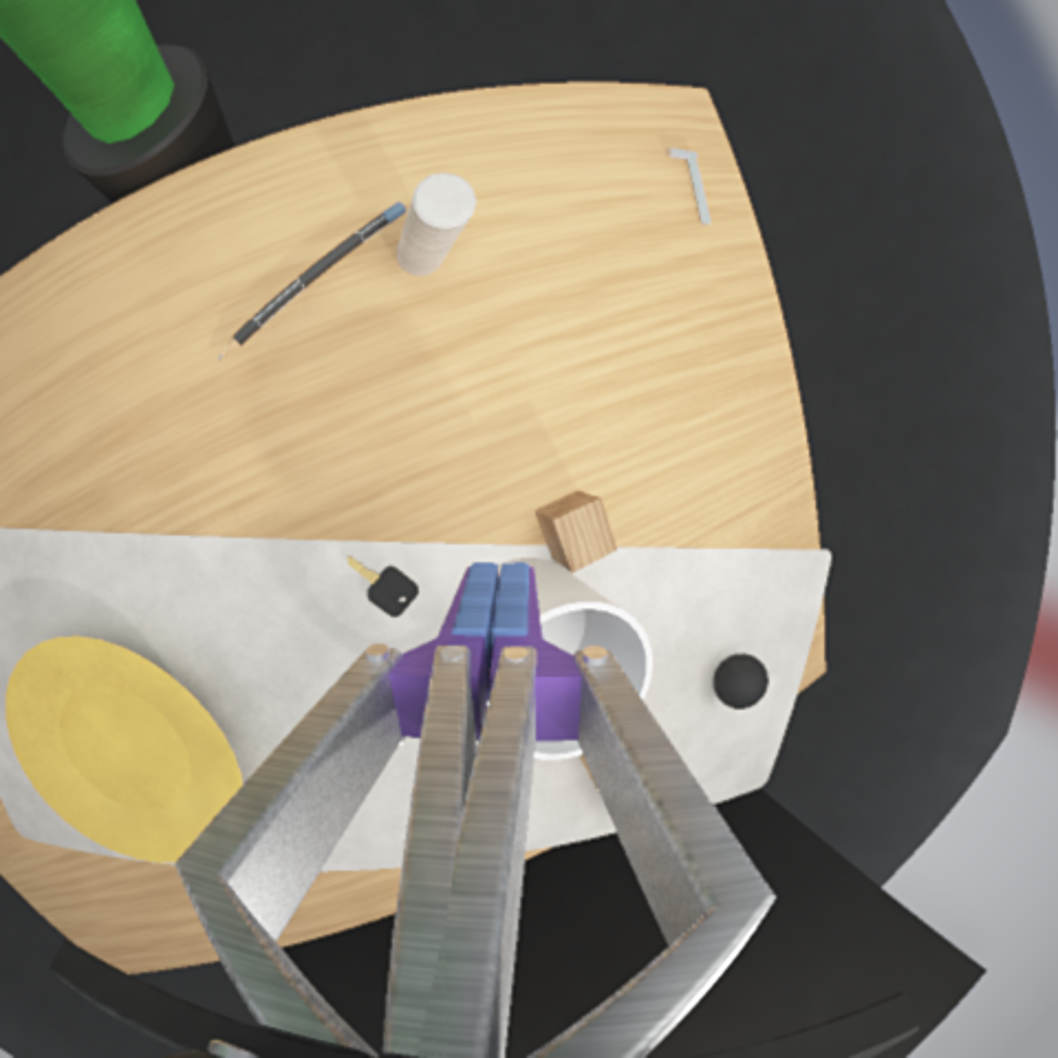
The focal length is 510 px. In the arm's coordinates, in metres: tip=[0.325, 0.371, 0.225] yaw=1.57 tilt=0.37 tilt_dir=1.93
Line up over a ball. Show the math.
Ball: pixel (741, 682)
Going straight down, the gripper lands at: (430, 510)
Error right in the image ≈ 0.199 m
Error up in the image ≈ -0.129 m
Image right, in the arm's axes = (cos(yaw), sin(yaw)) = (cos(1.57), sin(1.57)) = (0.001, 1.000)
Image up, in the arm's axes = (-sin(yaw), cos(yaw)) = (-1.000, 0.001)
Move = error right * image right + error up * image up = 0.199 * (0.001, 1.000) + (-0.129) * (-1.000, 0.001) = (0.129, 0.199) m
Target = tip + move = (0.325, 0.371) + (0.129, 0.199) = (0.454, 0.570) m
Distance to move = sqrt(0.129^2 + 0.199^2) = 0.237 m
Lined up already (within 0.02 m)? 0.237 >= 0.02, so no
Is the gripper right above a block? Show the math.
Block: pixel (576, 530)
Going straight down, the gripper lands at: (430, 510)
Error right in the image ≈ 0.070 m
Error up in the image ≈ -0.010 m
Image right, in the arm's axes = (cos(yaw), sin(yaw)) = (cos(1.57), sin(1.57)) = (0.001, 1.000)
Image up, in the arm's axes = (-sin(yaw), cos(yaw)) = (-1.000, 0.001)
Move = error right * image right + error up * image up = 0.070 * (0.001, 1.000) + (-0.010) * (-1.000, 0.001) = (0.010, 0.070) m
Target = tip + move = (0.325, 0.371) + (0.010, 0.070) = (0.335, 0.441) m
Distance to move = sqrt(0.010^2 + 0.070^2) = 0.071 m
Lined up (within 0.02 m)? 0.071 >= 0.02, so no
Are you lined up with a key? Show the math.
Key: pixel (386, 587)
Going straight down, the gripper lands at: (430, 510)
Error right in the image ≈ -0.027 m
Error up in the image ≈ -0.039 m
Image right, in the arm's axes = (cos(yaw), sin(yaw)) = (cos(1.57), sin(1.57)) = (0.001, 1.000)
Image up, in the arm's axes = (-sin(yaw), cos(yaw)) = (-1.000, 0.001)
Move = error right * image right + error up * image up = -0.027 * (0.001, 1.000) + (-0.039) * (-1.000, 0.001) = (0.039, -0.027) m
Target = tip + move = (0.325, 0.371) + (0.039, -0.027) = (0.364, 0.344) m
Distance to move = sqrt(0.039^2 + (-0.027)^2) = 0.047 m
Lined up (within 0.02 m)? 0.047 >= 0.02, so no
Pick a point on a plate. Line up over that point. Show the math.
Plate: pixel (117, 748)
Going straight down, the gripper lands at: (430, 510)
Error right in the image ≈ -0.217 m
Error up in the image ≈ -0.129 m
Image right, in the arm's axes = (cos(yaw), sin(yaw)) = (cos(1.57), sin(1.57)) = (0.001, 1.000)
Image up, in the arm's axes = (-sin(yaw), cos(yaw)) = (-1.000, 0.001)
Move = error right * image right + error up * image up = -0.217 * (0.001, 1.000) + (-0.129) * (-1.000, 0.001) = (0.129, -0.217) m
Target = tip + move = (0.325, 0.371) + (0.129, -0.217) = (0.454, 0.154) m
Distance to move = sqrt(0.129^2 + (-0.217)^2) = 0.252 m
Lined up already (within 0.02 m)? 0.252 >= 0.02, so no
